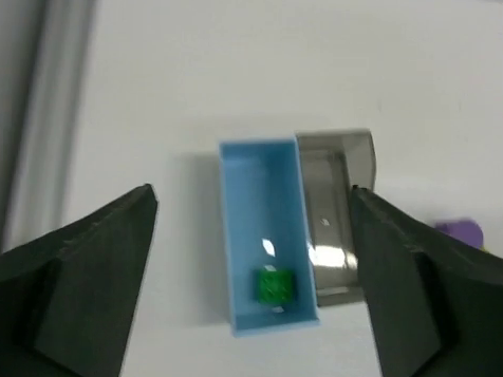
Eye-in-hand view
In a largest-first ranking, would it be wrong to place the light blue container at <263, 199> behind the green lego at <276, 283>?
yes
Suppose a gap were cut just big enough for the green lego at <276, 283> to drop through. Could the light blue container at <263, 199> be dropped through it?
no
